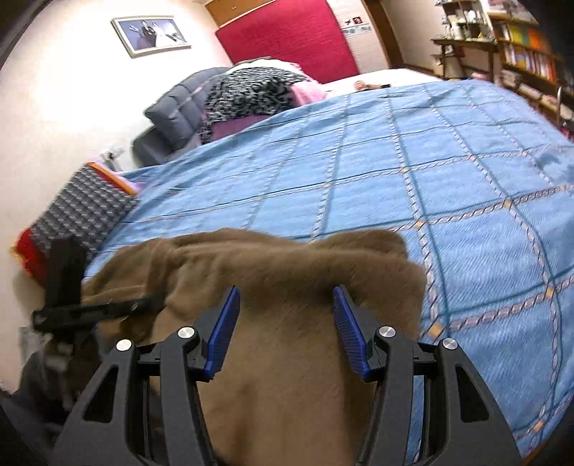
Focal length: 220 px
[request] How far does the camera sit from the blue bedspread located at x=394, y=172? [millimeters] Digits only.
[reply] 302
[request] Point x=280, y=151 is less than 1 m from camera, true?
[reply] Yep.
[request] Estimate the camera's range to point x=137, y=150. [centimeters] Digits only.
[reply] 121.5
